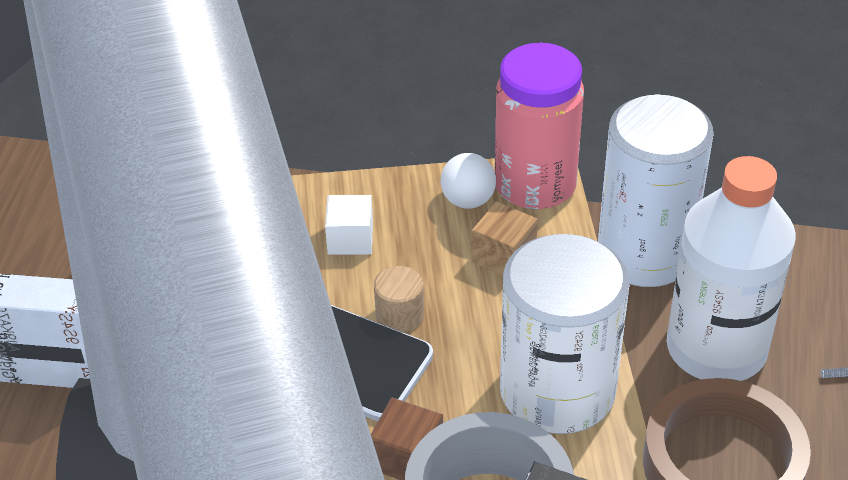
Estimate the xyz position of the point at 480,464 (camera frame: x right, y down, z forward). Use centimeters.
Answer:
(3.4, 13.6, 87.0)

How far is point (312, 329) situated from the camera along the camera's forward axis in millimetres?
422

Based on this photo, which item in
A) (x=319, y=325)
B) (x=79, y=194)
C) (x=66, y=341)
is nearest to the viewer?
(x=319, y=325)

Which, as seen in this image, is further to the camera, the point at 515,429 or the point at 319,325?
the point at 515,429

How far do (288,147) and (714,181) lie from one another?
2.290 feet

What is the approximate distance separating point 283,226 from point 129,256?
47mm

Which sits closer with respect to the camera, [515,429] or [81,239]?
[81,239]

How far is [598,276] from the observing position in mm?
840

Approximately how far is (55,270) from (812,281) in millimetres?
524

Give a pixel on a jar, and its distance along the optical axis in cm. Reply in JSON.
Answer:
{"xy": [538, 125], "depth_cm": 97.2}

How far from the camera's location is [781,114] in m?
2.417

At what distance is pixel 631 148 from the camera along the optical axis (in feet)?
2.958

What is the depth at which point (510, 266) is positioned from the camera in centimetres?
84.8

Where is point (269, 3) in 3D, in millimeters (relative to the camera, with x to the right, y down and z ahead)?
(-286, -438, 2662)

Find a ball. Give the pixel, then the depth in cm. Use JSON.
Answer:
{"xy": [468, 180], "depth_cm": 101.0}

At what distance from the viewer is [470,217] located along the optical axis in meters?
1.033

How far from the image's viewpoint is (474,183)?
3.317ft

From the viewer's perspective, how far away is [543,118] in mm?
968

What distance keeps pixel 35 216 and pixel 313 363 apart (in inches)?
26.73
